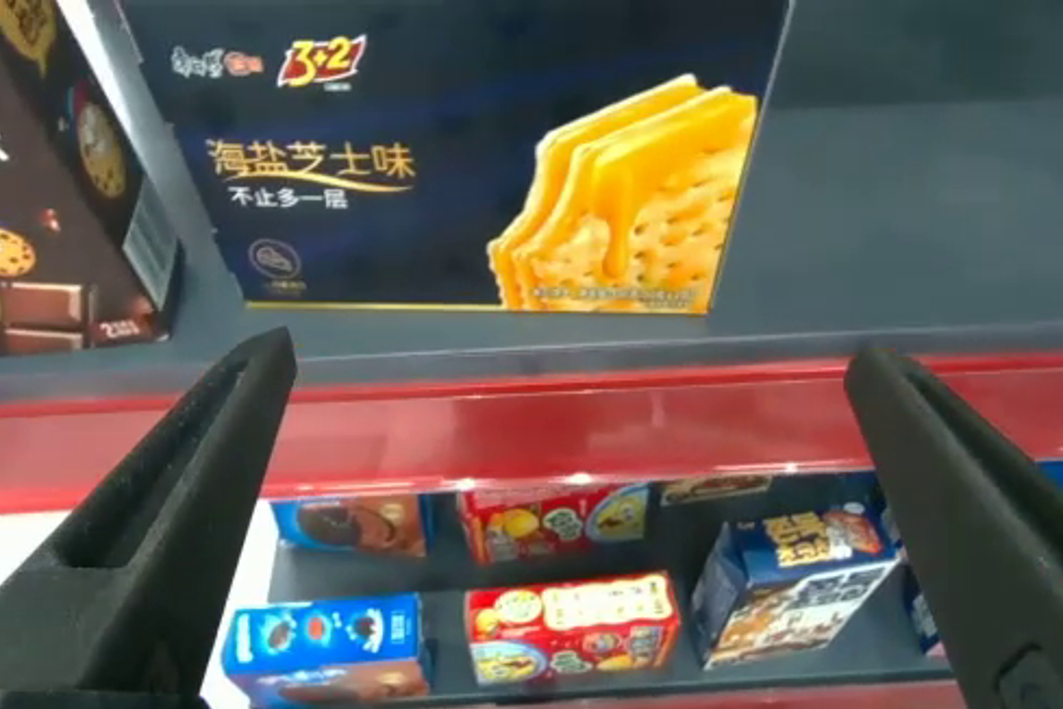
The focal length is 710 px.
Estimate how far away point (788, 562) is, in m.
0.439
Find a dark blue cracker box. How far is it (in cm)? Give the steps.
Pixel: (331, 651)
Opposite edges: (222, 663), (423, 642)
Apparent size = sqrt((423 - 222)^2 + (663 - 642)^2) = 202 px
Actual size ≈ 13.5 cm
Distance = focal length * actual size / apparent size = 710 * 13.5 / 202 = 47.5 cm
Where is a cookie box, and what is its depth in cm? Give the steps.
Pixel: (379, 523)
Opposite edges: (279, 526), (429, 526)
Apparent size = 429 - 279 = 150 px
Actual size ≈ 12.6 cm
Distance = focal length * actual size / apparent size = 710 * 12.6 / 150 = 59.6 cm
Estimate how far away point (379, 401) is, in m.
0.225
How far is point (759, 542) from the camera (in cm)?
44.9
